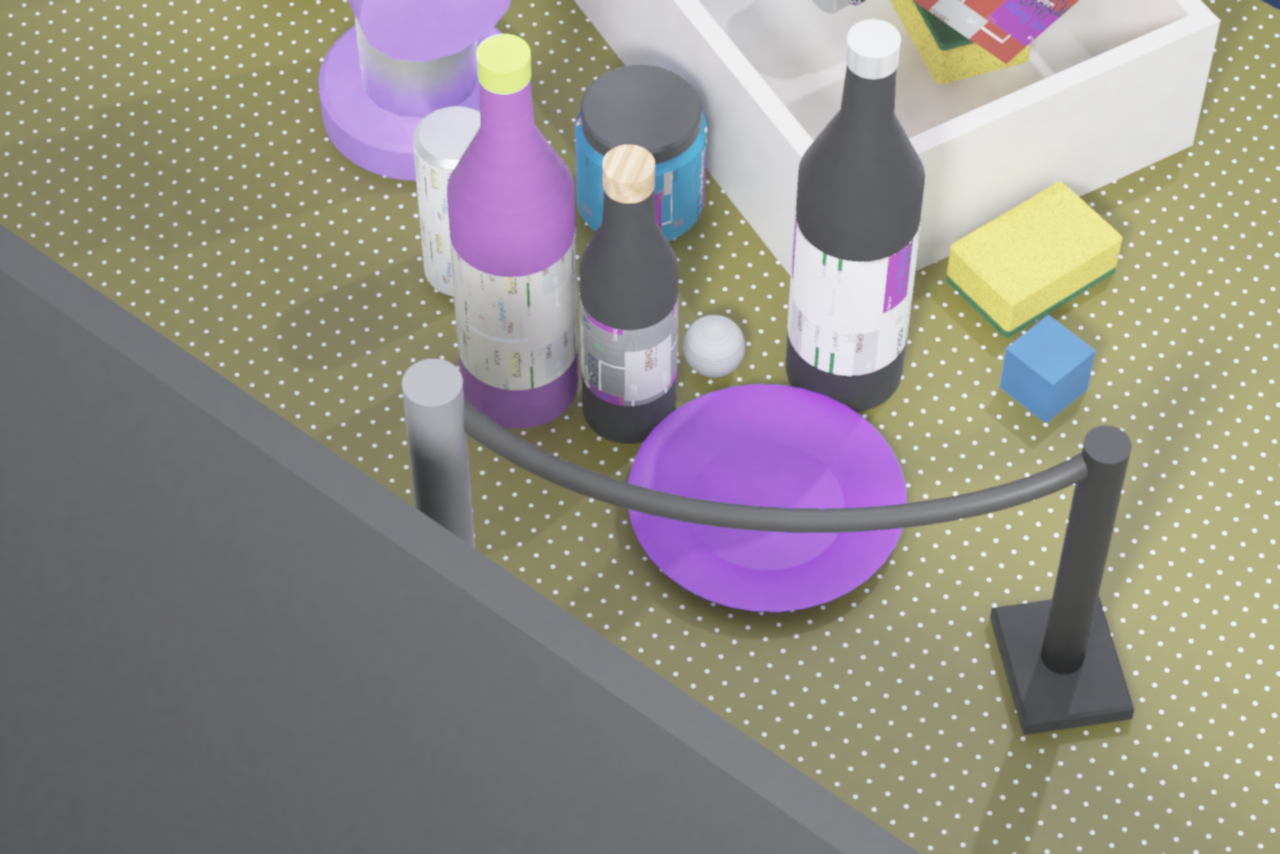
Using depth, how far is the sponge near (1033, 259) from the bottle near (513, 253)?
Options: 0.54m | 0.78m | 1.12m | 0.37m
Answer: 0.37m
Distance of the bottle near (513, 253) from the lens?
Options: 4.47m | 2.80m | 1.76m
Answer: 1.76m
What's the camera's distance to the spot at (908, 339)?
Options: 0.90m | 1.94m | 0.42m | 4.17m
Answer: 1.94m
Work out how far the spot at (735, 573) is from the plate near (769, 469).
Options: 0.08m | 0.18m | 0.06m | 0.12m
Answer: 0.08m
I'd like the distance from the camera to the spot at (735, 573).
Options: 1.28m | 3.64m | 2.57m | 1.82m
Answer: 1.82m
